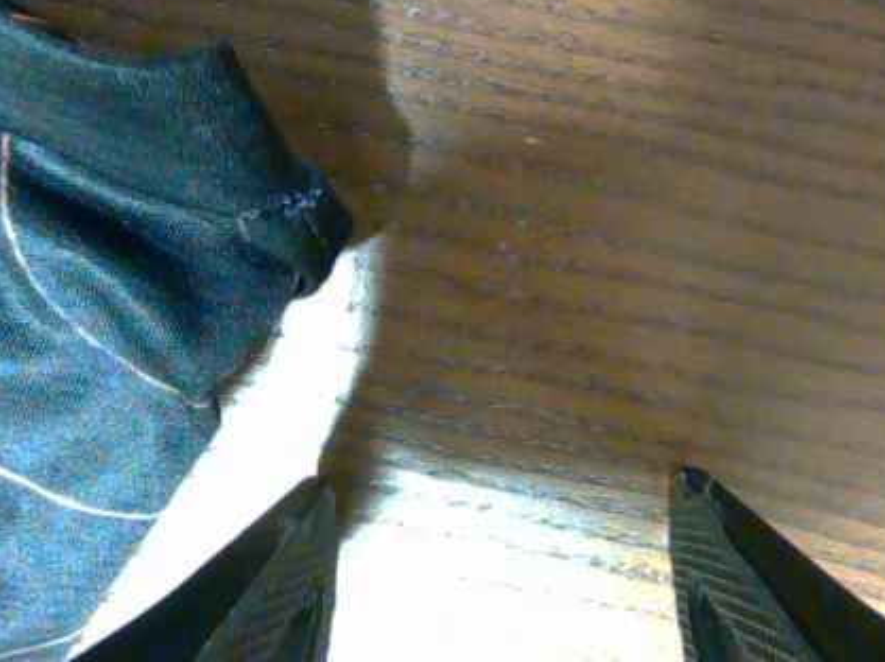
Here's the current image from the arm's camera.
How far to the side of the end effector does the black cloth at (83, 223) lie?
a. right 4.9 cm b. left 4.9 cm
b.
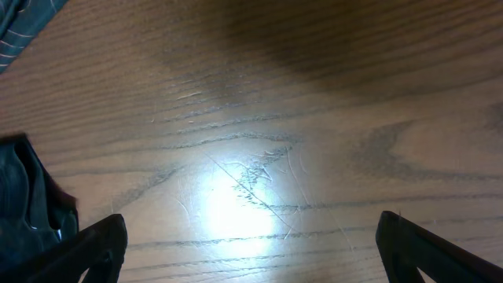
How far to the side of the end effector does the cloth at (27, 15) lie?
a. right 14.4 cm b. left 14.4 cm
b.
